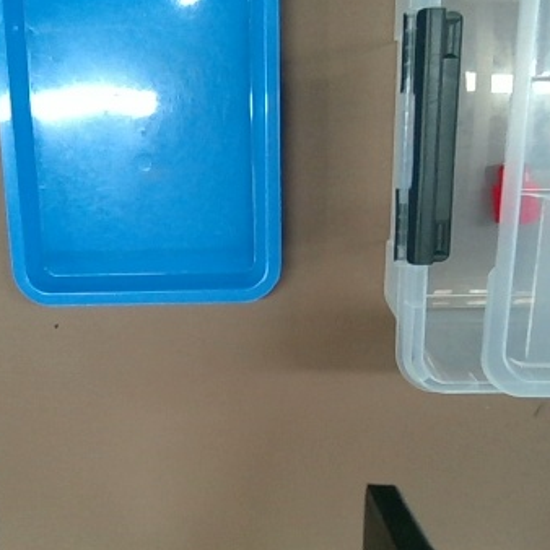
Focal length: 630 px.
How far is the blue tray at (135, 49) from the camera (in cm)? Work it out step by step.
Actual span ≈ 25.9 cm
Edges: (1, 126), (277, 117)
Apparent span = √((277 − 1)² + (126 − 117)²) = 276 px
Depth = focal length × actual span ÷ apparent span = 630 × 25.9 ÷ 276 = 59.1 cm
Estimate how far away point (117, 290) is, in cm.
63.0
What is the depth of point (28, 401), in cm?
67.7
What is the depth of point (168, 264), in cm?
64.4
